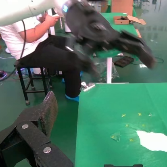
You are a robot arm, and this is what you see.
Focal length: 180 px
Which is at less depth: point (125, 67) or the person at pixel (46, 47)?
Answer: Going with the person at pixel (46, 47).
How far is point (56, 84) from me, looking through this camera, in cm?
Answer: Around 231.4 cm.
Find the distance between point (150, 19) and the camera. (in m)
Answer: Its depth is about 4.333 m.
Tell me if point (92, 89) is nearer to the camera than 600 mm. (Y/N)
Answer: N
